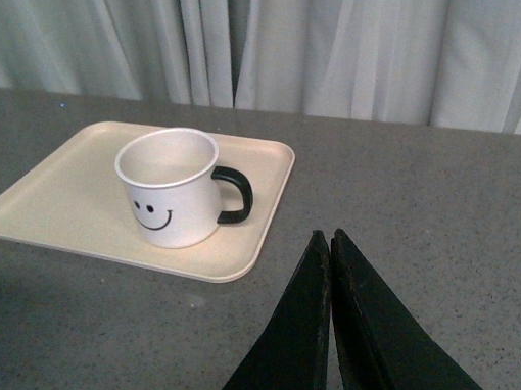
check: width of the mug at (170, 188) < 2.2 inches?
1: Yes 2: No
2
Now determine: the plate at (61, 196) or the mug at (170, 188), which is farther from the camera?
1: the plate 2: the mug
1
